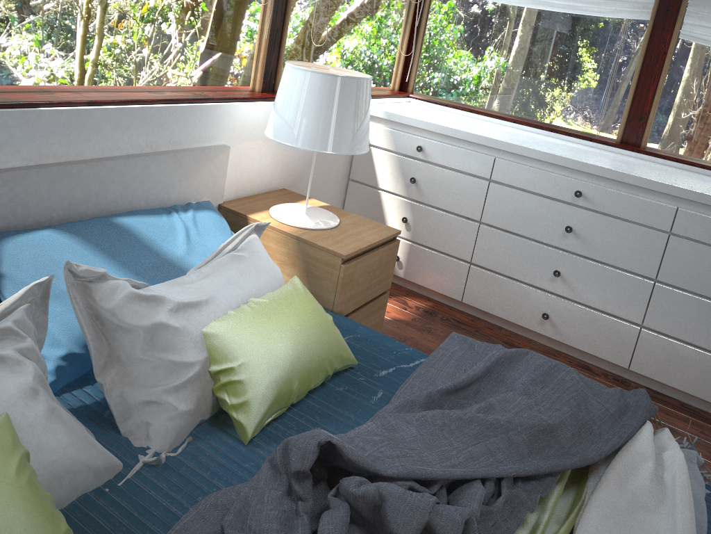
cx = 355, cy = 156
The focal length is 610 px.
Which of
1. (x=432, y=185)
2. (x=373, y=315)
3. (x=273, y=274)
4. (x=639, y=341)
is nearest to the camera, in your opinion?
(x=273, y=274)

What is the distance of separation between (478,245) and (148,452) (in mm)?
1906

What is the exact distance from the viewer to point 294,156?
9.13ft

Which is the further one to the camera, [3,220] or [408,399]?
[3,220]

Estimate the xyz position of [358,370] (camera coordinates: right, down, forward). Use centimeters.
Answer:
(1, 63, 179)

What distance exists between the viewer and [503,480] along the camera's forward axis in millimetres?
1254

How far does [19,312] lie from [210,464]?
0.53m

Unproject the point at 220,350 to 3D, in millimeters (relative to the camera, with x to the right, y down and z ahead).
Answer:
(-327, 469, 1467)

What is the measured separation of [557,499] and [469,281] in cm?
163

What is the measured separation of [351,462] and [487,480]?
1.04 feet

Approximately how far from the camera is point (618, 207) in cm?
257

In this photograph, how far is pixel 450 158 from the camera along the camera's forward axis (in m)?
2.94

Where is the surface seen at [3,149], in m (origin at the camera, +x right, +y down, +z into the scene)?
(-0.94, -0.02, 1.61)

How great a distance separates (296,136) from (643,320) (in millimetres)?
1671

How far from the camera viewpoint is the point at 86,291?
1.40 meters

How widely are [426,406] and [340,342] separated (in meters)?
0.34

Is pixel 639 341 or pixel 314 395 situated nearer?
pixel 314 395

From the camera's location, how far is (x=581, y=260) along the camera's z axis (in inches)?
105

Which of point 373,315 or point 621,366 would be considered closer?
point 373,315

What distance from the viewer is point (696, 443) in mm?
2262

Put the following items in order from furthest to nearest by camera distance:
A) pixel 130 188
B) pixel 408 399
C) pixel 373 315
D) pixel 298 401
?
pixel 373 315, pixel 130 188, pixel 298 401, pixel 408 399

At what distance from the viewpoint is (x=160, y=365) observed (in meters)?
1.41

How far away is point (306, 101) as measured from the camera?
2123mm
